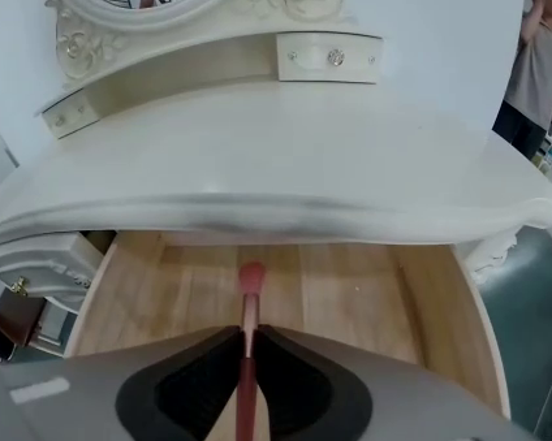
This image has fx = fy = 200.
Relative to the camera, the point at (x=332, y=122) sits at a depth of 0.19 metres.
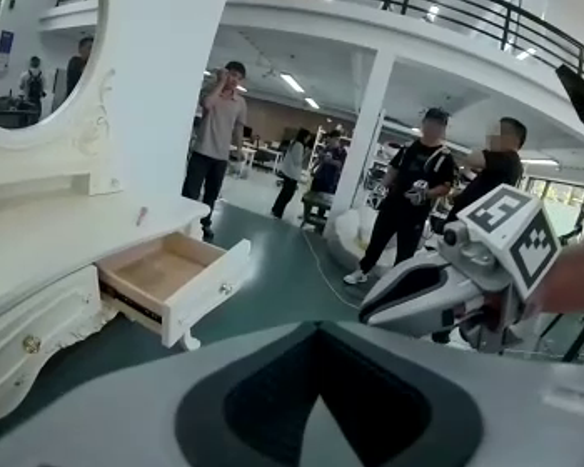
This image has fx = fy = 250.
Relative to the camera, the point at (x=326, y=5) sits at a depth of 2.37 metres.
